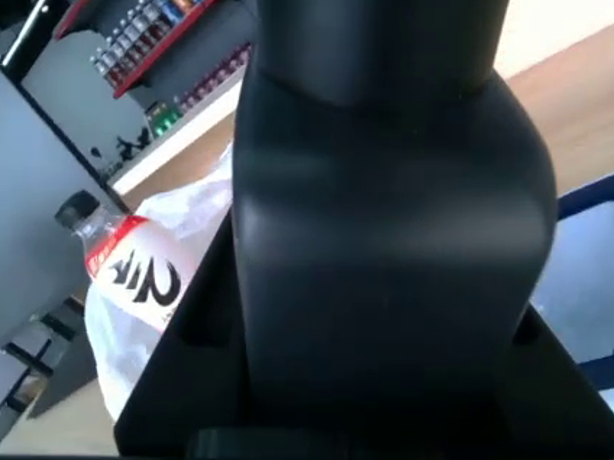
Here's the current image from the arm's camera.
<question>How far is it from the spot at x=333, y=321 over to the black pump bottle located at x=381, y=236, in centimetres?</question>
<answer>The distance is about 1.4 centimetres.</answer>
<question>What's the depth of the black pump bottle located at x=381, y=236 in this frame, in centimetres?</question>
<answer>Its depth is about 5.2 centimetres.</answer>
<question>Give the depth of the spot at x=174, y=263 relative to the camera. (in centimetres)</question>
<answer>It's about 35.3 centimetres away.</answer>
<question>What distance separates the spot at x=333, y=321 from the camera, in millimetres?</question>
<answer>The spot at x=333, y=321 sits about 60 millimetres away.</answer>
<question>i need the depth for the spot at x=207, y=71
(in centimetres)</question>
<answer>Its depth is about 211.3 centimetres.</answer>
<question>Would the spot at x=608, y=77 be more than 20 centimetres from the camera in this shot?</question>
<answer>yes</answer>
